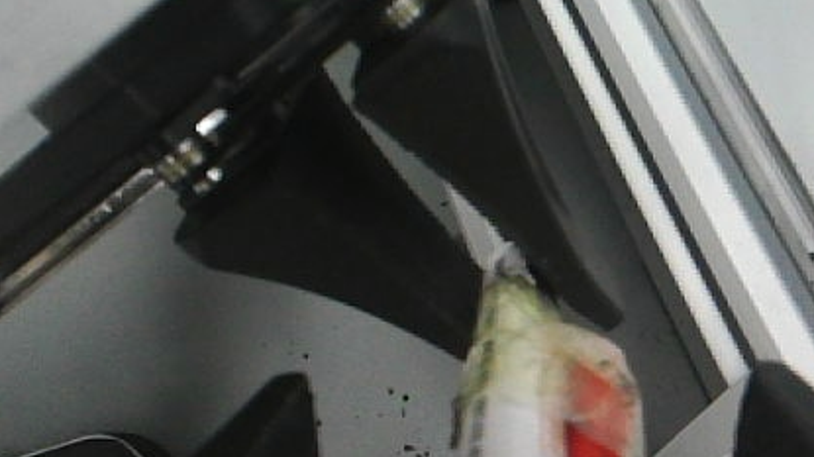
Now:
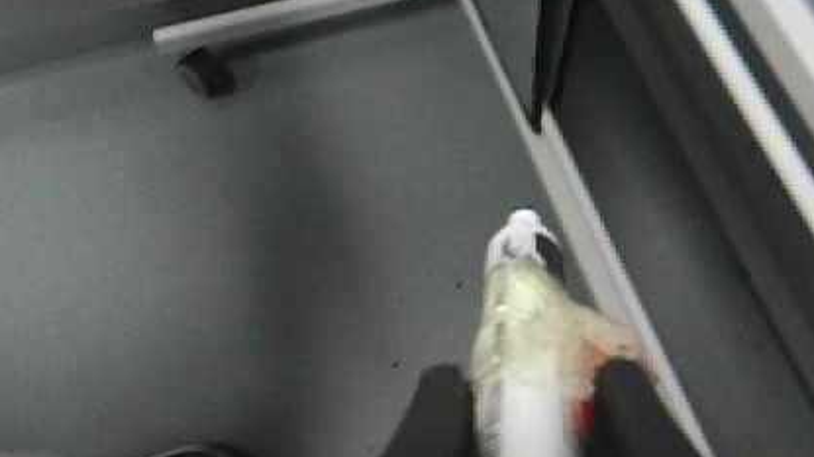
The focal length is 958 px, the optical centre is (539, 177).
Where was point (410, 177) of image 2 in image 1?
hidden
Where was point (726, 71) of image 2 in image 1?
[588, 91]
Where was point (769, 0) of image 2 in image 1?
[616, 32]
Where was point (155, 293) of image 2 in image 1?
[63, 282]
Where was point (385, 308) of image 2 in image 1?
[297, 302]
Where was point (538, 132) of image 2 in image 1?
hidden
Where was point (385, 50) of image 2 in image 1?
hidden
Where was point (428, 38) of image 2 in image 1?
hidden
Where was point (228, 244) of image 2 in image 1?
[140, 234]
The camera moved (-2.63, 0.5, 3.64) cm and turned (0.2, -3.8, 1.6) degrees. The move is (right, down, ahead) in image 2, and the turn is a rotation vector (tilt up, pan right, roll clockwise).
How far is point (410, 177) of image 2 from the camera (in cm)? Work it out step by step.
Match in image 1: hidden, so can't triangulate
Depth ≈ 120.5 cm
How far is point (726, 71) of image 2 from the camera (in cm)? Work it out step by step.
Match in image 1: (588, 91)
Lens distortion: small
With the camera's turn undone = (588, 91) rotated by (-0.2, 3.8, -1.6) degrees = (650, 92)
Shift in x = 650 - 726 = -76 px
Pixels from centre = 650 - 539 = 111 px
Depth = (focal length × move right - pixels from centre × move ahead) / shift = (958 × (-2.63) - 111 × 3.64) / (-76) = (-2519.54 - 404.04) / (-76) = -2923.58 / (-76) = 38.5 cm
